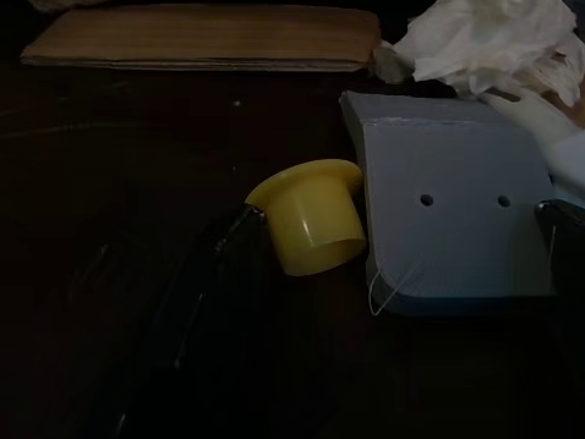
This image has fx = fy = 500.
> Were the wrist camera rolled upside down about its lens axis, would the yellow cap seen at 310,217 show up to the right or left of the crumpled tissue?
right
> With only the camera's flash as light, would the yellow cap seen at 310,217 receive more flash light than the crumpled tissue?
yes
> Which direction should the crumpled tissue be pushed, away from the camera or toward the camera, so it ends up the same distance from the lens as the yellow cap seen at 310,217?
toward the camera
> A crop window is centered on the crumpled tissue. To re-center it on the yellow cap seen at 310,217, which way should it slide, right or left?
left
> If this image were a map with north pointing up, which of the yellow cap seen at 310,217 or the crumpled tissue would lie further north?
the crumpled tissue
